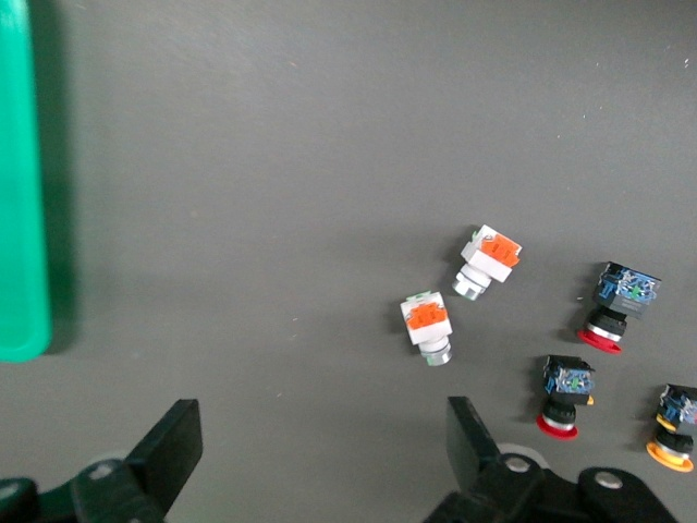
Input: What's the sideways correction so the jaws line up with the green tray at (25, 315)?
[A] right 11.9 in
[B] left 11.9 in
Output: B
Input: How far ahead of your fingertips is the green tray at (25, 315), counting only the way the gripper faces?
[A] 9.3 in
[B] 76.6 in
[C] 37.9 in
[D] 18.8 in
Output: A
